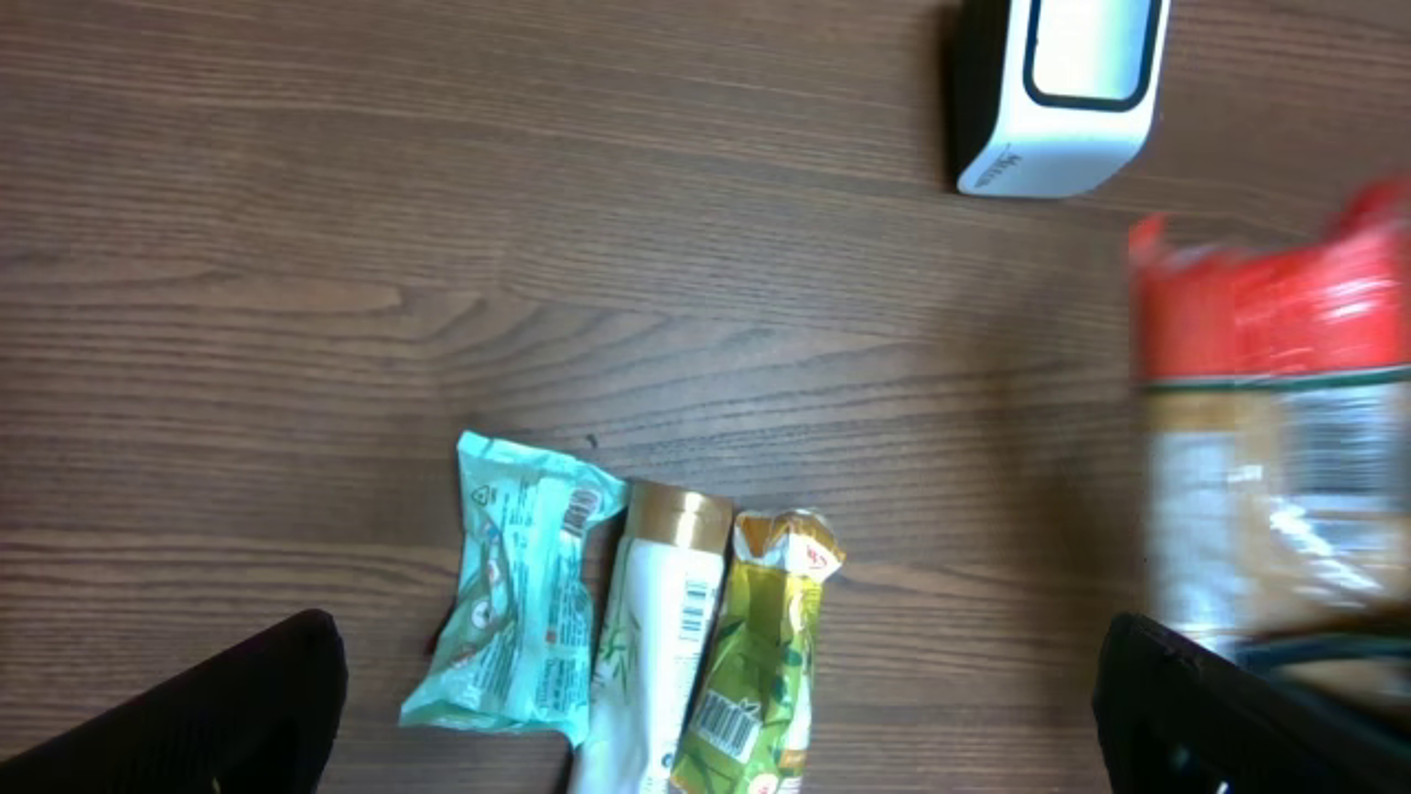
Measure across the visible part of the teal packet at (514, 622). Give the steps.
Actual size ≈ 12.3 cm
Edges: (492, 730), (551, 452)
Size in the image = √((551 − 492)² + (730 − 452)²) = 284 px
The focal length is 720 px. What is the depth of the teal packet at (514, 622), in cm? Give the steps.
Depth = focal length × actual size ÷ size in the image = 720 × 12.3 ÷ 284 = 31.2 cm
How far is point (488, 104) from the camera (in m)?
0.362
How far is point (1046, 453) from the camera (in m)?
0.402
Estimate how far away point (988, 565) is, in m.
0.389
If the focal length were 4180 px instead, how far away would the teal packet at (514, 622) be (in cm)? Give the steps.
Depth = focal length × actual size ÷ size in the image = 4180 × 12.3 ÷ 284 = 181.0 cm
